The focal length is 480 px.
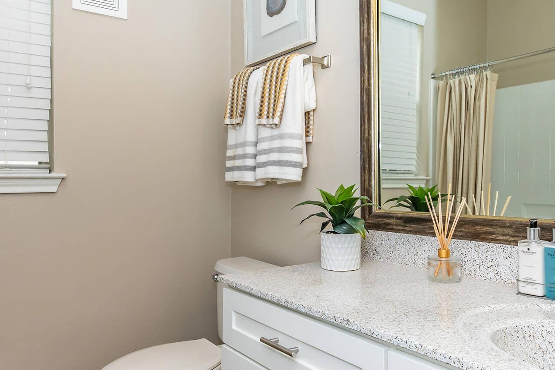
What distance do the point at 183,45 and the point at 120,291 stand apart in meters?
1.11

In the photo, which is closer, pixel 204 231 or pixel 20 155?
pixel 20 155

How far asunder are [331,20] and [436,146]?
0.65 m

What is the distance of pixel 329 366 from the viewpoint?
0.97 meters

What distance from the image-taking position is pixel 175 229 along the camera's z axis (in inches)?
85.4

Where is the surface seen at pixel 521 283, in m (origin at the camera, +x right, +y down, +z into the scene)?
(0.54, 0.22, 1.07)

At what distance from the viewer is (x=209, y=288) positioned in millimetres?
2257

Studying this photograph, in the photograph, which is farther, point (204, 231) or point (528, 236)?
point (204, 231)

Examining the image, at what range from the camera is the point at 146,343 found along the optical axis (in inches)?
82.4

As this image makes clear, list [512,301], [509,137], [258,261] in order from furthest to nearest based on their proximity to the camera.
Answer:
[258,261] > [509,137] > [512,301]

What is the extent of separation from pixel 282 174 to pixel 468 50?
0.76 m

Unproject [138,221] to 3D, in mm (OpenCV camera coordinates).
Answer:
(-594, 156, 2072)

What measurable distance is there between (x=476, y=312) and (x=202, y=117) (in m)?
1.59

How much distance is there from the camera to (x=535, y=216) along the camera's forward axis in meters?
1.15

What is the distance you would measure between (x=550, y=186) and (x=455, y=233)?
27 cm

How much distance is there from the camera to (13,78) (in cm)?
181

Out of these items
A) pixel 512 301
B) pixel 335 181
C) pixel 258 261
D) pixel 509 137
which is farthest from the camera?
pixel 258 261

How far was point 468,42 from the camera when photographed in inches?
50.6

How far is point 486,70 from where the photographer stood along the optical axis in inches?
49.3

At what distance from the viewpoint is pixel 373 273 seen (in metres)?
1.36

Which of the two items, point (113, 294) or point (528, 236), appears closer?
point (528, 236)

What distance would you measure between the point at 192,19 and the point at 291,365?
1.68 meters

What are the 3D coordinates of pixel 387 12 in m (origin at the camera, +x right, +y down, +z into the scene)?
(0.35, -0.54, 1.50)
